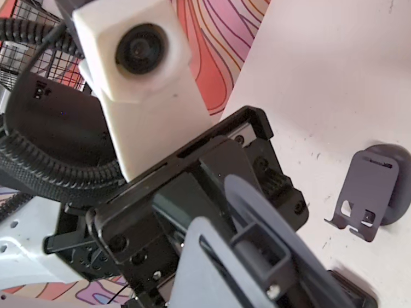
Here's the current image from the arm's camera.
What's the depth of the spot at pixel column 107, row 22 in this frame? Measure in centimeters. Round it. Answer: 13 centimetres
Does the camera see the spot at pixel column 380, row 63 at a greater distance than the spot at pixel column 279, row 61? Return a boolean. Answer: false
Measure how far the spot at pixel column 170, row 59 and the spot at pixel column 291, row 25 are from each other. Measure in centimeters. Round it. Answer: 54 centimetres
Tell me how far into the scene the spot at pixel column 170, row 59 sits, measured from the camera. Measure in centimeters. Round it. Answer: 14 centimetres
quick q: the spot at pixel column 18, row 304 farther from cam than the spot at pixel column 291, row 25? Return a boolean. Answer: false
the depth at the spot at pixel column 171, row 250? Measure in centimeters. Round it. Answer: 19 centimetres
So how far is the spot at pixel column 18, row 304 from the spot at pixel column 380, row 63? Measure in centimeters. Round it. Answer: 50 centimetres
